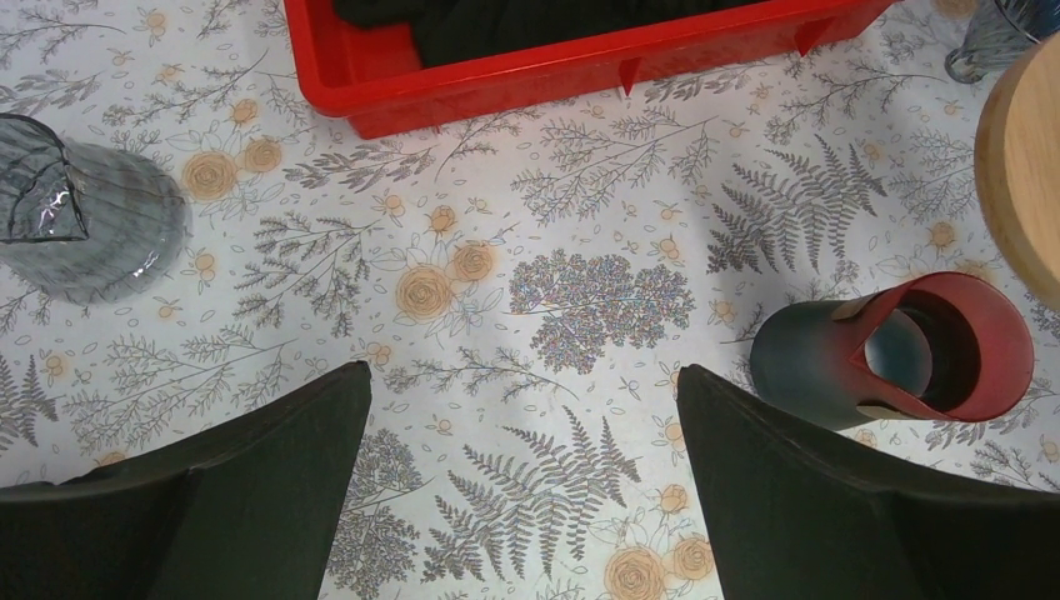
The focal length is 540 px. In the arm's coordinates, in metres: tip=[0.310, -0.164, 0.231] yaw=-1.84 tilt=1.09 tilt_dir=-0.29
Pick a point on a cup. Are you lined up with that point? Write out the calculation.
Cup: at (811, 361)
Going straight down, the gripper lands at: (513, 404)
Error right in the image ~ 0.173 m
Error up in the image ~ 0.023 m
Image right, in the arm's axes = (cos(yaw), sin(yaw)) = (cos(-1.84), sin(-1.84)) = (-0.266, -0.964)
Image up, in the arm's axes = (-sin(yaw), cos(yaw)) = (0.964, -0.266)
Move = error right * image right + error up * image up = 0.173 * (-0.266, -0.964) + 0.023 * (0.964, -0.266) = (-0.024, -0.173) m
New position = tip + move = (0.310, -0.164) + (-0.024, -0.173) = (0.286, -0.337) m
Distance to move = sqrt((-0.024)**2 + (-0.173)**2) = 0.175 m
Lined up (within 0.02 m)? 0.175 >= 0.02, so no
